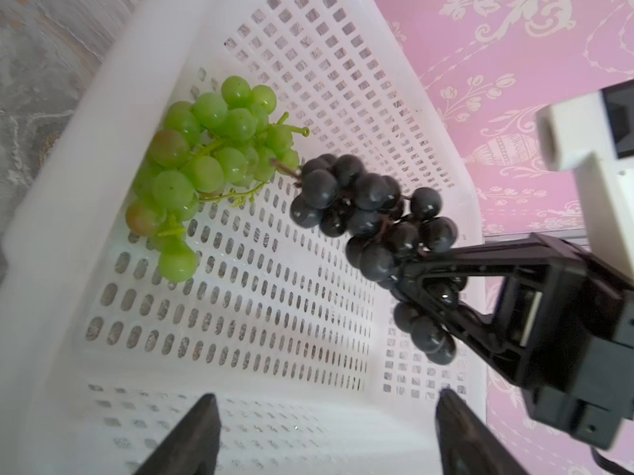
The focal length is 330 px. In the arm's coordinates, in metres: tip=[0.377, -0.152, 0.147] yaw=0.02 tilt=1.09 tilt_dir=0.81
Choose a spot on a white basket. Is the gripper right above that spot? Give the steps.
White basket: pixel (100, 348)
Where the gripper would land: (126, 358)
Gap right in the picture: about -0.013 m
Gap up in the picture: about 0.006 m
Picture right, in the arm's axes = (cos(yaw), sin(yaw)) = (cos(0.02), sin(0.02)) = (1.000, 0.020)
Picture up, in the arm's axes = (-sin(yaw), cos(yaw)) = (-0.020, 1.000)
Move = gap right * picture right + gap up * picture up = -0.013 * (1.000, 0.020) + 0.006 * (-0.020, 1.000) = (-0.013, 0.006) m
Goal = tip + move = (0.377, -0.152) + (-0.013, 0.006) = (0.364, -0.146) m
Distance to move = sqrt((-0.013)^2 + 0.006^2) = 0.014 m
Lined up (within 0.02 m)? 0.014 < 0.02, so yes
